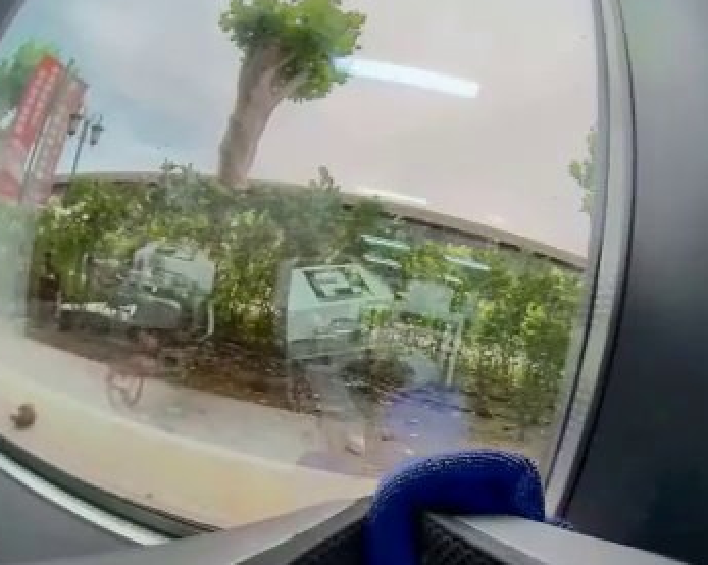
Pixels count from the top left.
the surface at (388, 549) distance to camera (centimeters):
7.2
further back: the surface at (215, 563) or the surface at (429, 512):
surface at (429, 512)
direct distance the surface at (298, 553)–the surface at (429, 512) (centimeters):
4.2
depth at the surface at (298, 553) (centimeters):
5.1
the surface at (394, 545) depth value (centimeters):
7.3
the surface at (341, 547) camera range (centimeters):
6.2
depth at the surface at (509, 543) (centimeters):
4.8
